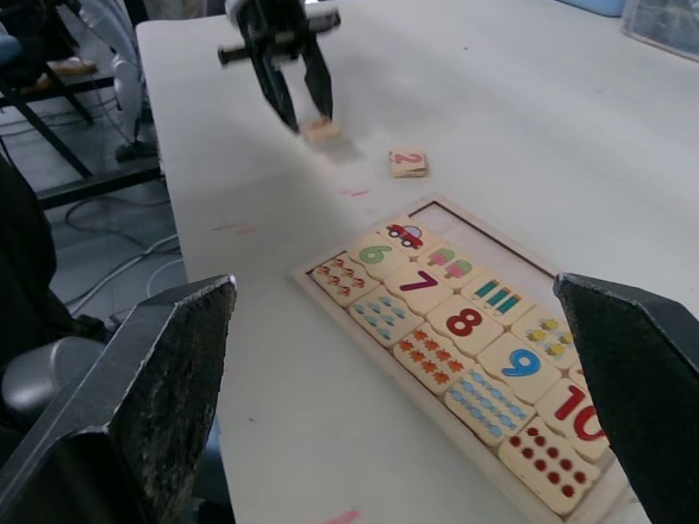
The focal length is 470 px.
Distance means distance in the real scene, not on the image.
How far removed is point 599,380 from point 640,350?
0.049 feet

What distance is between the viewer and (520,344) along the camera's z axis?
0.797ft

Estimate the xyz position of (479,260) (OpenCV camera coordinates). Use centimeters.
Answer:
(8.1, -0.1, 29.0)

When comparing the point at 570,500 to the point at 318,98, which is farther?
the point at 318,98

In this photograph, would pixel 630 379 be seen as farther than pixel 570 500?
No

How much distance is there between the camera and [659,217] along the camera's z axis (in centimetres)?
31.4

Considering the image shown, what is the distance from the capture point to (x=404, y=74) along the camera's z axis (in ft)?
1.64

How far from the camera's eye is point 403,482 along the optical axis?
0.654 ft

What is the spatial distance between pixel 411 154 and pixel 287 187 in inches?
4.10

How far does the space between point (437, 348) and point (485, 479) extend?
67 millimetres

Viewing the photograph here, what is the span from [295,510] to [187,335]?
0.489ft

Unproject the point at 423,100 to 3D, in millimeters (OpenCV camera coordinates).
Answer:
(72, -158, 455)

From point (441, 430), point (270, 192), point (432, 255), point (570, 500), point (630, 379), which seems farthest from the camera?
point (270, 192)

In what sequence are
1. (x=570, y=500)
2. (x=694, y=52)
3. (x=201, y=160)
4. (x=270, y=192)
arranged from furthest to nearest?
(x=694, y=52) → (x=201, y=160) → (x=270, y=192) → (x=570, y=500)

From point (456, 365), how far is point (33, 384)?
1.116ft

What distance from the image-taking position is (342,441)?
21.4 centimetres

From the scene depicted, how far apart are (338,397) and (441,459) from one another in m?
0.06

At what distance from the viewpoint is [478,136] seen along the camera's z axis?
402 mm

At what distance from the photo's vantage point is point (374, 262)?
29.2cm

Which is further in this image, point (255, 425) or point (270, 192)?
point (270, 192)

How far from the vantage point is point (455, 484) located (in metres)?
0.20

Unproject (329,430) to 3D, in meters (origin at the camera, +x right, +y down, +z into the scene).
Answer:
(-0.010, 0.079, 0.219)

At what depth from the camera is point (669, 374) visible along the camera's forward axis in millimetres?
66
